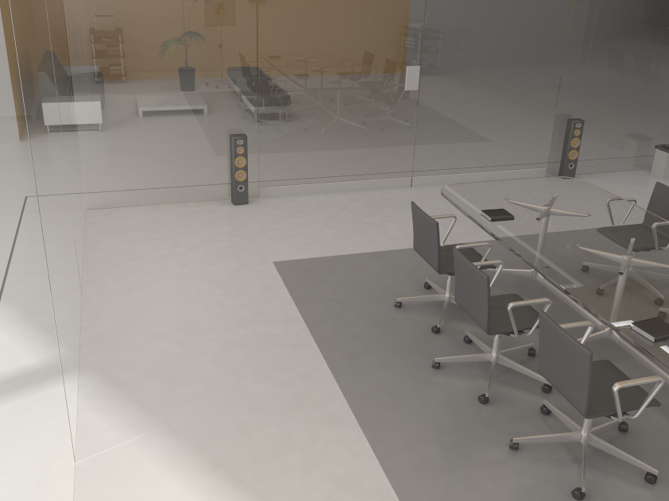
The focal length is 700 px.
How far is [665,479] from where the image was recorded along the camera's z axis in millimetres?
3653

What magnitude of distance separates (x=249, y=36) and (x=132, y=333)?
127 inches

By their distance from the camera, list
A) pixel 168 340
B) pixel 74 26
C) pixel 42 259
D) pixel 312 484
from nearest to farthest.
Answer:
1. pixel 42 259
2. pixel 312 484
3. pixel 168 340
4. pixel 74 26

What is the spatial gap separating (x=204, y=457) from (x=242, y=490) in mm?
321

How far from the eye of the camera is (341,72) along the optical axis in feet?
23.1

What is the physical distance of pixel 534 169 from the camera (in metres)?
8.20

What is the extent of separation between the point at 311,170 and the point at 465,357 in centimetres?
345

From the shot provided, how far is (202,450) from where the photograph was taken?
3.74 metres

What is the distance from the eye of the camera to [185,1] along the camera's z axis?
6.36 m

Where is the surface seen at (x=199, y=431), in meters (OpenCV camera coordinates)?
(-0.74, 0.99, 3.88)

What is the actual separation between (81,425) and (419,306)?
251 centimetres

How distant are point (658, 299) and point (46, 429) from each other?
3.17 metres

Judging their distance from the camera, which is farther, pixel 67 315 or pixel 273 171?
pixel 273 171

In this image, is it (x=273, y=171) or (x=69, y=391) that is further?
(x=273, y=171)

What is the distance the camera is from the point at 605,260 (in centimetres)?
438

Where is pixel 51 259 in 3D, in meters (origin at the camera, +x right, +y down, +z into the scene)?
(-1.35, 0.04, 3.35)

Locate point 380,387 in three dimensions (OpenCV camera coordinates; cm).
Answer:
(28, 83, 431)

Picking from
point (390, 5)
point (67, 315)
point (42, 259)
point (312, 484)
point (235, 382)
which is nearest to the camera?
point (42, 259)

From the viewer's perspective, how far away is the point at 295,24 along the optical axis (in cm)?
672

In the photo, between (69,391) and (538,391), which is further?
(538,391)

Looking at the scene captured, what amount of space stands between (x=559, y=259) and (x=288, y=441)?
1.99 m

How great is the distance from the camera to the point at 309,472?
362cm

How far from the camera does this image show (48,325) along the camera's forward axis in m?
2.99
